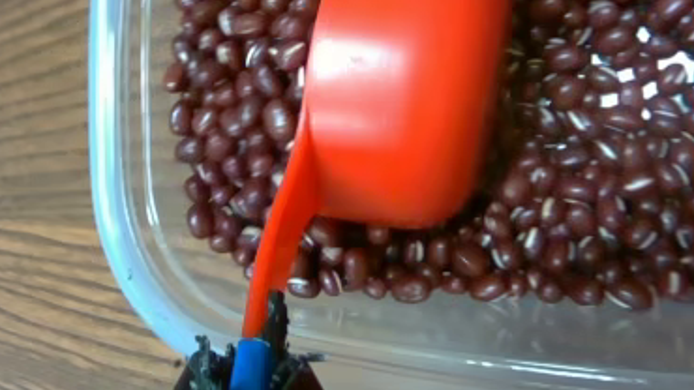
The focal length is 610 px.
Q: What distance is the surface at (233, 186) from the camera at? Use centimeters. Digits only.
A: 13.8
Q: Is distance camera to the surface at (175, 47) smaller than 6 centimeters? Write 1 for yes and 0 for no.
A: 0
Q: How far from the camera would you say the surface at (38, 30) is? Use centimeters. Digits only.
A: 24.2
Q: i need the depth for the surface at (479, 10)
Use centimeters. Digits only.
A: 11.0
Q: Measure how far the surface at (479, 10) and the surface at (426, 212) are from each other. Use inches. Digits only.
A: 1.5
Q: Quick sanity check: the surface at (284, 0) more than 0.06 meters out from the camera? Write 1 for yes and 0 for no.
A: 1
